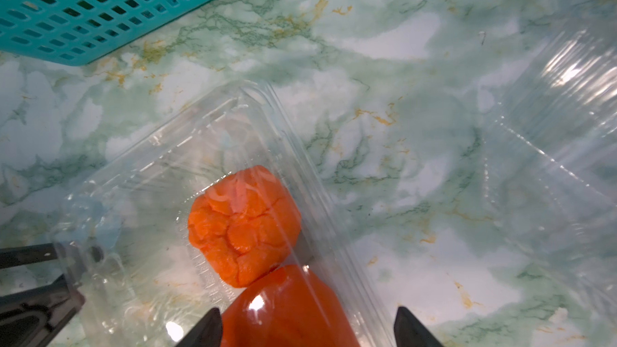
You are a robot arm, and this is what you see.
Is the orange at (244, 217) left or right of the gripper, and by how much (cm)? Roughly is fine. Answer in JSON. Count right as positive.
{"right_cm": -3}
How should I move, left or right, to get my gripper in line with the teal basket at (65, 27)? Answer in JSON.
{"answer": "left"}
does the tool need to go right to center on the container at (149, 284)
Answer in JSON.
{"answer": false}
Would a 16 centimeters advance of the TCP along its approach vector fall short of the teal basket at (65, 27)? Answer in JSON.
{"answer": false}
